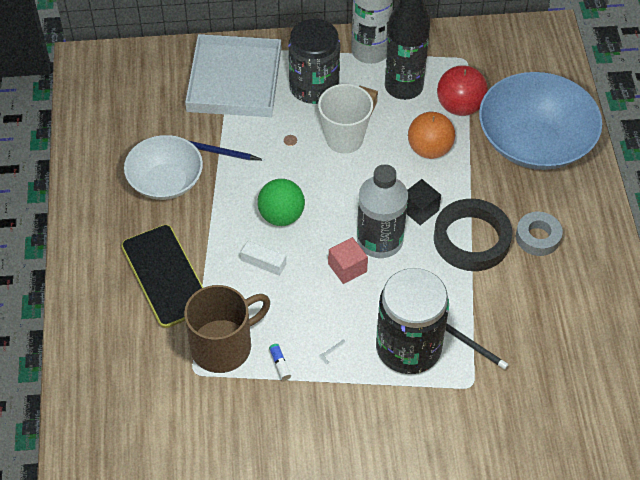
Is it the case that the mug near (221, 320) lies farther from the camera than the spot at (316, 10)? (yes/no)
no
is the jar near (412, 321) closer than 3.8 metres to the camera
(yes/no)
yes
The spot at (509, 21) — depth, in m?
2.00 metres
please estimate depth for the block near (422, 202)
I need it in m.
1.74 metres
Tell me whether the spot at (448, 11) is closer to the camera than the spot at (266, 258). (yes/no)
no
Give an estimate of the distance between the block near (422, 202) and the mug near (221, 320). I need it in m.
0.33 metres
